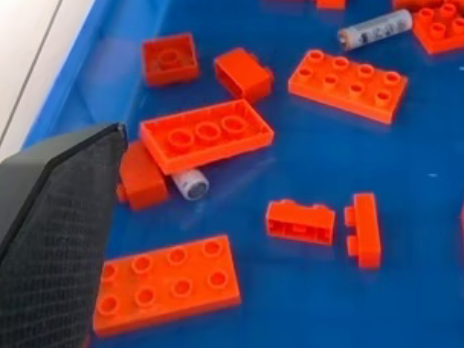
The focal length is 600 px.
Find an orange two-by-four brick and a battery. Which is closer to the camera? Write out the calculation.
Orange two-by-four brick: at (182, 280), depth ~ 24.7 cm
Battery: at (393, 23), depth ~ 35.7 cm
Comparison: 24.7 < 35.7
Closer: orange two-by-four brick
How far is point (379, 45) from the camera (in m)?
0.361
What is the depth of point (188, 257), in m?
0.254
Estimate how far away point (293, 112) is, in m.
0.325
